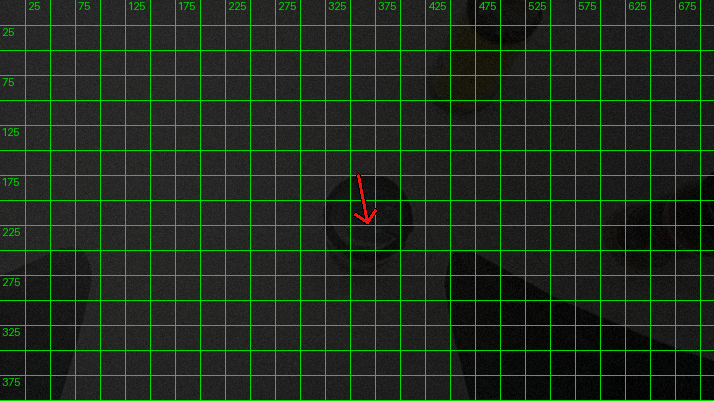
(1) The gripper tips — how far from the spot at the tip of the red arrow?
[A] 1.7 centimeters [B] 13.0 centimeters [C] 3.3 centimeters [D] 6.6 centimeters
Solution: B
